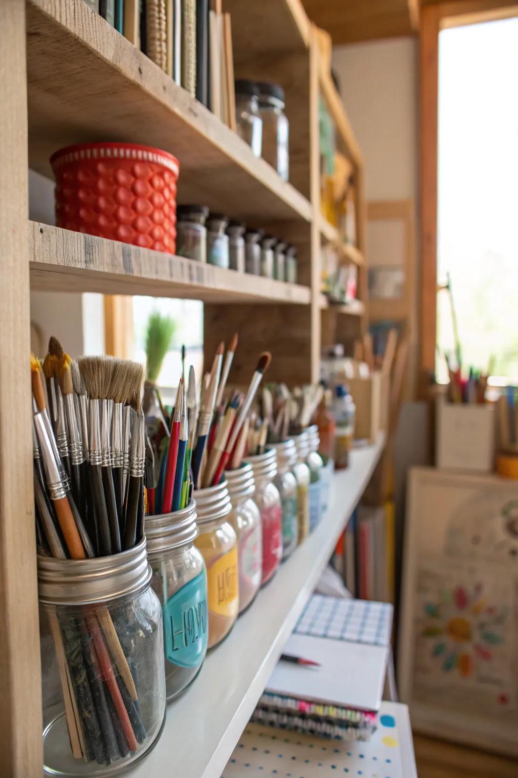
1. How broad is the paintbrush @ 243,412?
Around 7 mm across.
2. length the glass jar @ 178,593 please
close to 130 mm
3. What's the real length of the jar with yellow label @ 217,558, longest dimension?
Somewhere around 128 mm.
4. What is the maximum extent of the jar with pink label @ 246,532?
Estimated 126 mm.
